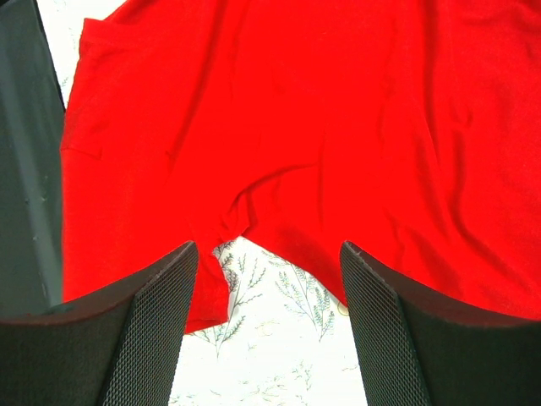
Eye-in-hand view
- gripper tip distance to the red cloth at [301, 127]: 14 centimetres.
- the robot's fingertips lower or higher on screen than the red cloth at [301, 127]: Lower.
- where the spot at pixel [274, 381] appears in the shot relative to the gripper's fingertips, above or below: Below.
